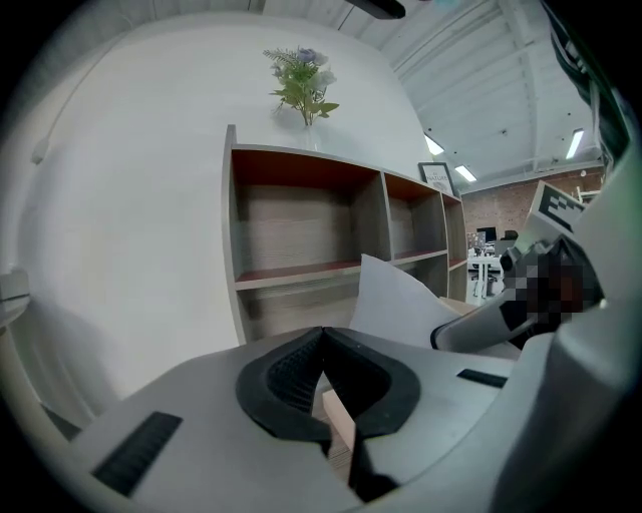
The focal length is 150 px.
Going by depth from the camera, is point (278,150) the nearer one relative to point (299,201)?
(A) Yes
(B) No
A
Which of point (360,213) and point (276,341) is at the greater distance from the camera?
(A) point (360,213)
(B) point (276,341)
A
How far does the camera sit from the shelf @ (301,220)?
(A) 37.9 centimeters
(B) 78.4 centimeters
A
